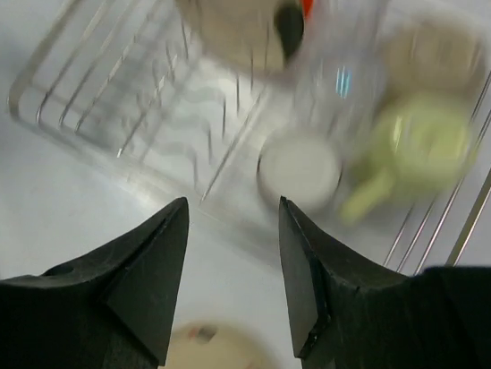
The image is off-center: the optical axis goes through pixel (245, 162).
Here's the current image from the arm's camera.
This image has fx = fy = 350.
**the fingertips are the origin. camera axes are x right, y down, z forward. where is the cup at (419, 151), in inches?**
(5.1, -1.0, 3.9)

